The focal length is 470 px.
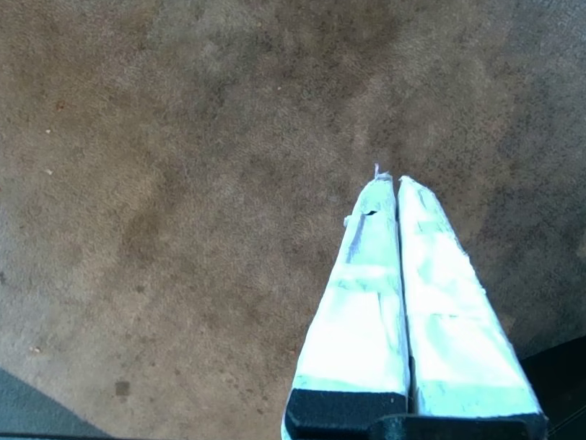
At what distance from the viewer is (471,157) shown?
18.10 inches

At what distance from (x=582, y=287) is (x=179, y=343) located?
458mm

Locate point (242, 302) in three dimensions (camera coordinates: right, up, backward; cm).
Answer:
(-5.5, -9.3, -53.5)

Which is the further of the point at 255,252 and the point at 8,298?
the point at 8,298

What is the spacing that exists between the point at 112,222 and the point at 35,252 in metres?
0.098

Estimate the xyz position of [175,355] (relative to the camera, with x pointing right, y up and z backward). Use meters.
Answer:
(-0.135, -0.157, -0.566)

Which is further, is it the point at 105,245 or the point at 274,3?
the point at 105,245

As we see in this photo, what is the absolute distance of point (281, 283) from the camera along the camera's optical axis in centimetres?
52.3

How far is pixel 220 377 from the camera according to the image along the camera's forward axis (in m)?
0.565

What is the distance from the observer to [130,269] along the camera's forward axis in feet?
1.785

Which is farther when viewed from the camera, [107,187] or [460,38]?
[107,187]

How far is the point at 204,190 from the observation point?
0.508 metres

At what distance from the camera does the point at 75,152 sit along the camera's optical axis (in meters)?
0.518

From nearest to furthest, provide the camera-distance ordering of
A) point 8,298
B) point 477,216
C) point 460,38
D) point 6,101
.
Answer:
point 460,38, point 477,216, point 6,101, point 8,298

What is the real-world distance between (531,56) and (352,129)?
0.613 ft

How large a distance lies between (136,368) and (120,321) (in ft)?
0.206

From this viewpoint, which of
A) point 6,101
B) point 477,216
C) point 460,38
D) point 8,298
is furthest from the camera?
point 8,298

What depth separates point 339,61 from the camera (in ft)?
1.493

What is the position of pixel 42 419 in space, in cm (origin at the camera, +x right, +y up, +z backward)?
(-30.6, -24.7, -61.9)

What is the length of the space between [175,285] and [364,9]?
35.2 cm

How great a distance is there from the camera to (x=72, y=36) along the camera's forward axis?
488 millimetres

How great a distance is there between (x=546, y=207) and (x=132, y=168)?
1.427 feet

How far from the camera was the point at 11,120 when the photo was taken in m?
0.520
